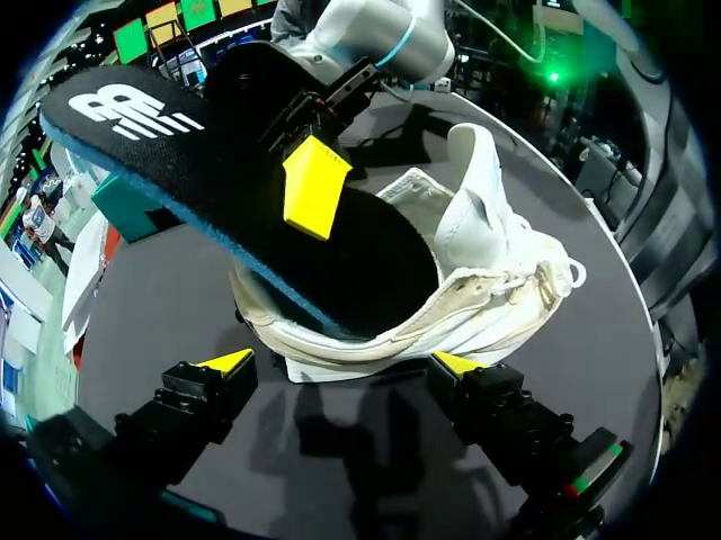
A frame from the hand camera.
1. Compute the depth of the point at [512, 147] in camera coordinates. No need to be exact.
In this image, the depth of the point at [512, 147] is roughly 0.39 meters.
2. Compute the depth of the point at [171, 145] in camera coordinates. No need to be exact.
In this image, the depth of the point at [171, 145] is roughly 0.05 meters.
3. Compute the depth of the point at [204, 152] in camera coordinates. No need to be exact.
In this image, the depth of the point at [204, 152] is roughly 0.06 meters.
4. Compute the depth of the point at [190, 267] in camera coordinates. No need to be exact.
In this image, the depth of the point at [190, 267] is roughly 0.27 meters.
